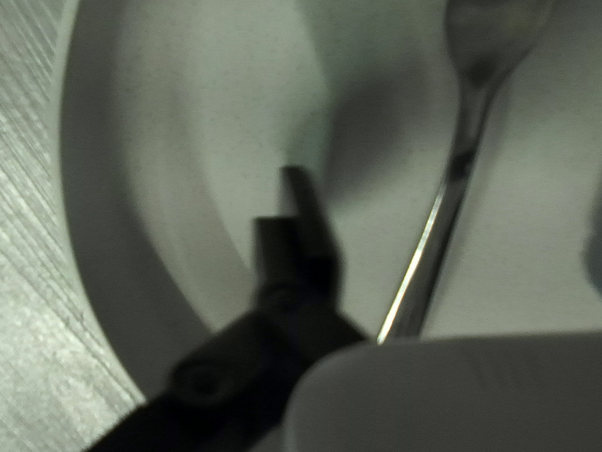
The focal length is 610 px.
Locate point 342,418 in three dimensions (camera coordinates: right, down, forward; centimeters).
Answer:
(0.5, 2.3, 7.7)

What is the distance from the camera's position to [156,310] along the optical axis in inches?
6.64

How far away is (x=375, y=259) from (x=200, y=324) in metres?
0.054

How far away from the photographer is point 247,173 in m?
0.157

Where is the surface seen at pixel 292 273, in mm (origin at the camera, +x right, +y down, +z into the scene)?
(-2, 9, 124)

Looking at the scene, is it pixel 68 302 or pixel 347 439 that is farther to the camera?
pixel 68 302

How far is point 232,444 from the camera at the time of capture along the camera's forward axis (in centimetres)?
10.8

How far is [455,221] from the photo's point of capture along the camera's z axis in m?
0.171

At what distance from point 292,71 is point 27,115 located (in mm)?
67

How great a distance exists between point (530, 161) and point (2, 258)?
0.144 meters

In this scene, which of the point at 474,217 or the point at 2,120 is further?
the point at 474,217

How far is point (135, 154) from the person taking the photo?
14.9 centimetres

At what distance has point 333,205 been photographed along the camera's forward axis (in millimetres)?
165

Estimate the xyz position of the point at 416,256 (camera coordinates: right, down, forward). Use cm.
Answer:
(3.1, 0.8, 17.5)

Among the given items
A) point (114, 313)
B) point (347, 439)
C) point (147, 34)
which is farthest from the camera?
point (114, 313)

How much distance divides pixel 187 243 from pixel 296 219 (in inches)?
1.81

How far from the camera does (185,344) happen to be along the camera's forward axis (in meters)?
0.177

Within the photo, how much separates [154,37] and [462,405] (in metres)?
0.100

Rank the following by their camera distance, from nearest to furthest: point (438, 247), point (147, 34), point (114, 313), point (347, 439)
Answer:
point (347, 439) → point (147, 34) → point (114, 313) → point (438, 247)

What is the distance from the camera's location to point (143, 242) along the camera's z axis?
161 millimetres

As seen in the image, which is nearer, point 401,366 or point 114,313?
point 401,366

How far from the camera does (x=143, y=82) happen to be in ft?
0.460

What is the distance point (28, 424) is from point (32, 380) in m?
0.021
